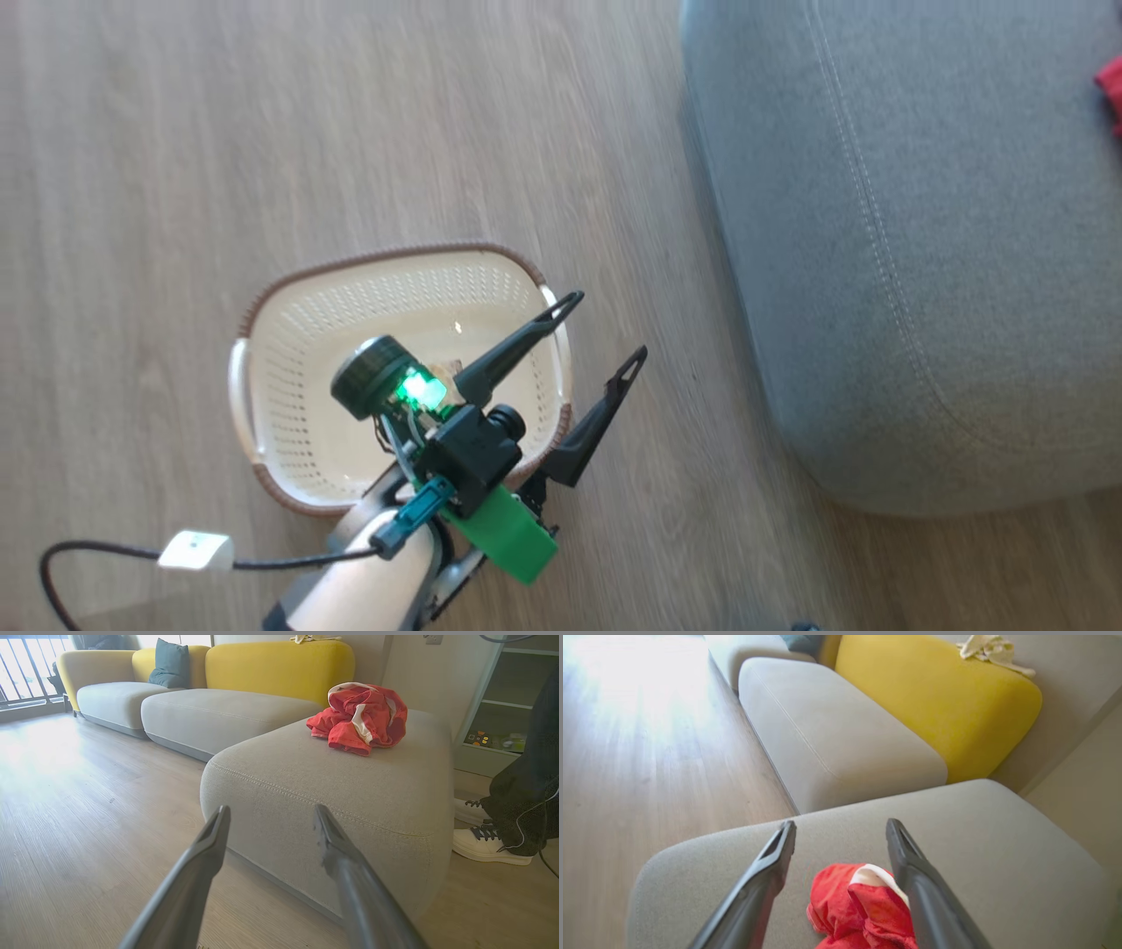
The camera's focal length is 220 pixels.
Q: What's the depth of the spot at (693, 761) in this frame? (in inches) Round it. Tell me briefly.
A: Estimated at 41 inches.
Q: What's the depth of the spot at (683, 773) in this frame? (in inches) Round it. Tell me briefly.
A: Estimated at 38 inches.
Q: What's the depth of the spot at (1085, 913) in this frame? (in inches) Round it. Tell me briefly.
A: Estimated at 17 inches.
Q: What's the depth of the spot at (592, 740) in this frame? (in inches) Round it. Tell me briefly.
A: Estimated at 39 inches.
